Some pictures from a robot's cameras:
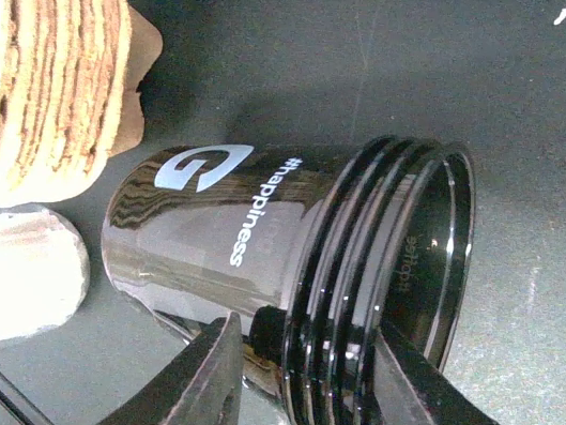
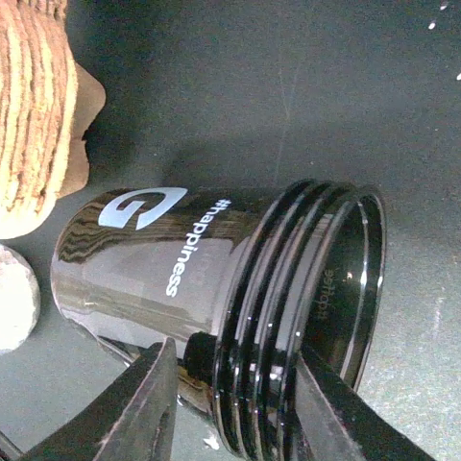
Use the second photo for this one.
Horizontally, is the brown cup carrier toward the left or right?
Left.
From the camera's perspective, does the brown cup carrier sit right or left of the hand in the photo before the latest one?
Left.
